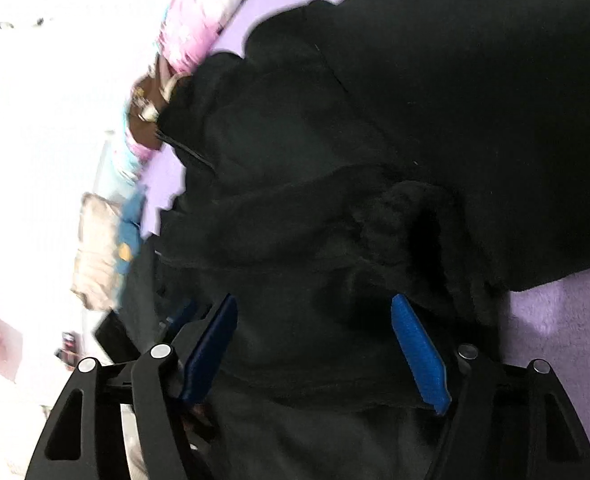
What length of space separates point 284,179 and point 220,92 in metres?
0.125

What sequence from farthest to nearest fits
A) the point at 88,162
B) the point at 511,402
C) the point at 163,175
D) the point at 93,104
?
the point at 88,162 > the point at 93,104 > the point at 163,175 > the point at 511,402

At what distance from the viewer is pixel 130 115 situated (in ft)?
2.746

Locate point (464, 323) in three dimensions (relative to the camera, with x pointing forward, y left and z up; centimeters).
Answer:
(9.6, -7.0, -3.6)

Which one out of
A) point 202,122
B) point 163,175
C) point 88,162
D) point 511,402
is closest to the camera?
point 511,402

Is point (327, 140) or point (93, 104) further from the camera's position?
point (93, 104)

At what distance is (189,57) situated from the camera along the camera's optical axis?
0.600 meters

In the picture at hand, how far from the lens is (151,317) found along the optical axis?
43.4 centimetres

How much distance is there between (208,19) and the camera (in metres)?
0.486

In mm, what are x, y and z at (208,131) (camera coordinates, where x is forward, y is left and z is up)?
(243, 85, 104)

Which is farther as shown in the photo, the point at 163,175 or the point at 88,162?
the point at 88,162

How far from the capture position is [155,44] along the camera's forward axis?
0.755m

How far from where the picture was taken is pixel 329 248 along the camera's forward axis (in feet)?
0.506

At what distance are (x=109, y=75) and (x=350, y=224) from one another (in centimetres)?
153.6

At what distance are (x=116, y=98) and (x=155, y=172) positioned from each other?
71.8cm

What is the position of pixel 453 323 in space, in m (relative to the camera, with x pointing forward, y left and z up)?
(0.098, -0.066, -0.036)

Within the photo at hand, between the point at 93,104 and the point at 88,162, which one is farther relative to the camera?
the point at 88,162

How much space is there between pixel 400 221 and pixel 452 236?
0.023m

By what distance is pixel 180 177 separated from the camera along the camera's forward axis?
22.70 inches

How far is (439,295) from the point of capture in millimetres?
103

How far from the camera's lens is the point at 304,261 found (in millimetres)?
167

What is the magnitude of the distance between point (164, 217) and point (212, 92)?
274 mm

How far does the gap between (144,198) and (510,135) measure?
1.282m
